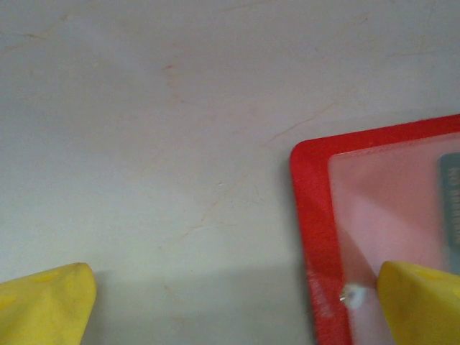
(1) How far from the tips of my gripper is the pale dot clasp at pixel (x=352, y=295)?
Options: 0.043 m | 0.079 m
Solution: 0.043 m
